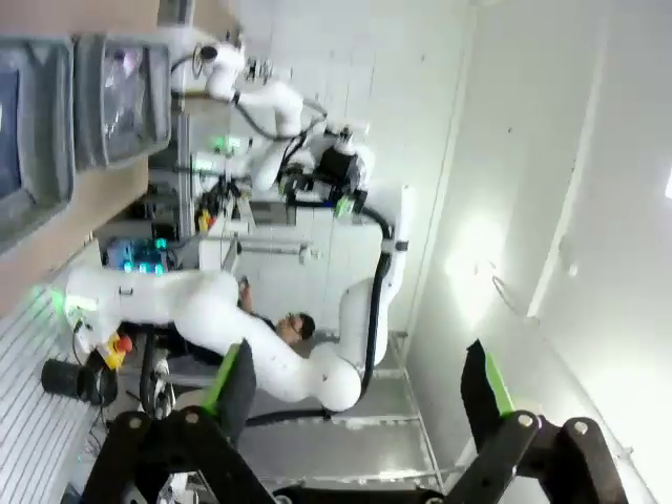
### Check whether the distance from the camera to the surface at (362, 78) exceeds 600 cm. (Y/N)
N

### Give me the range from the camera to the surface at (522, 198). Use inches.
95.0 in

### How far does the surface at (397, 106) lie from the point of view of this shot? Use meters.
3.187 m

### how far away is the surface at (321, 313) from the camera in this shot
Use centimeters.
406.1 cm

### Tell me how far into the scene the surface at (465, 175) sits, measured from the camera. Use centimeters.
319.1 cm

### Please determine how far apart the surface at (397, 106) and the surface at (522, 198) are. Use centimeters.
142.8 cm

